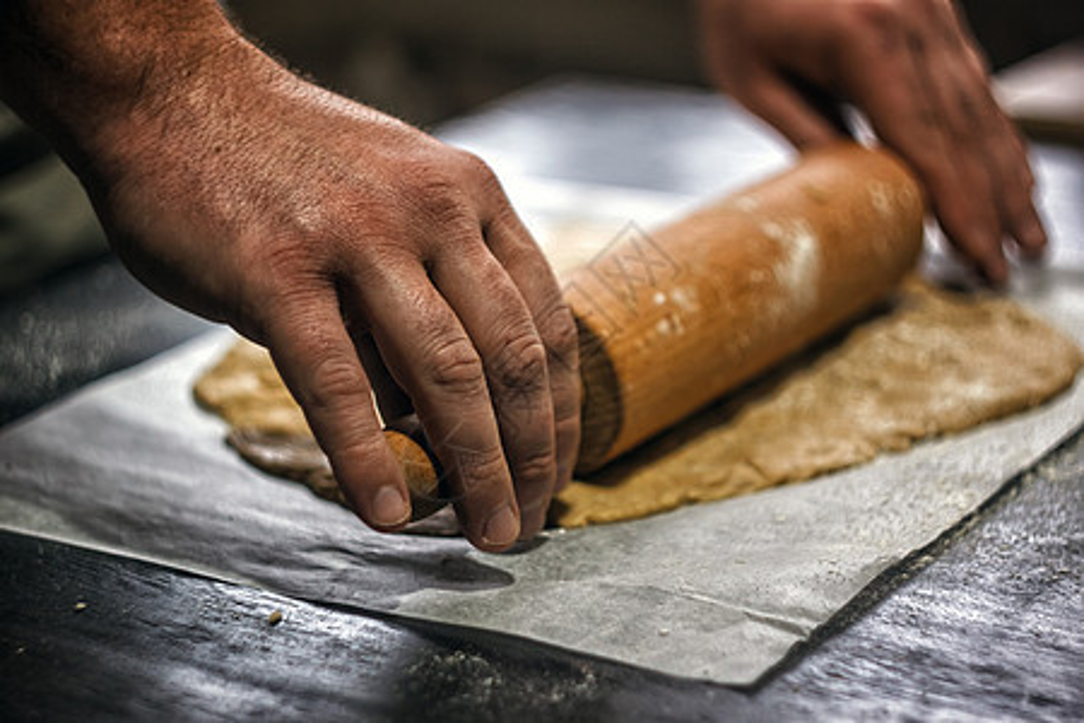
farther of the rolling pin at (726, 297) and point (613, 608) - the rolling pin at (726, 297)
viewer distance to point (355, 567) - 668 millimeters
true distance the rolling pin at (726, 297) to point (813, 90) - 246 millimeters
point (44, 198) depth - 968 millimeters
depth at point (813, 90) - 981 millimeters
